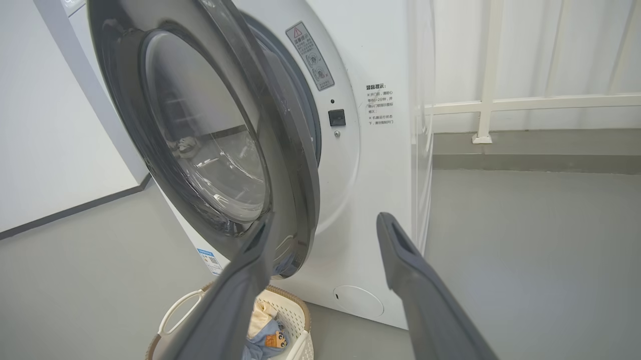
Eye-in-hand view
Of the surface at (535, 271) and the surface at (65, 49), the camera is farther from the surface at (65, 49).
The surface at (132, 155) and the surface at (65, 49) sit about 60.5 centimetres from each other.
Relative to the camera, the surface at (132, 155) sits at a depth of 145.9 centimetres.
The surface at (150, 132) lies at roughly 44.8 centimetres from the camera.
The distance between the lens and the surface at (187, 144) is 45.9 centimetres.
